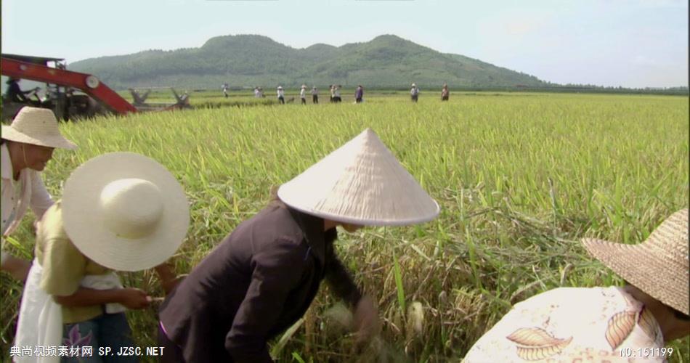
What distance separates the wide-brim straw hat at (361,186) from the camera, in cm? 194.7
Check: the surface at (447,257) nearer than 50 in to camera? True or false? false
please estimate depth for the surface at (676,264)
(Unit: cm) 161.8
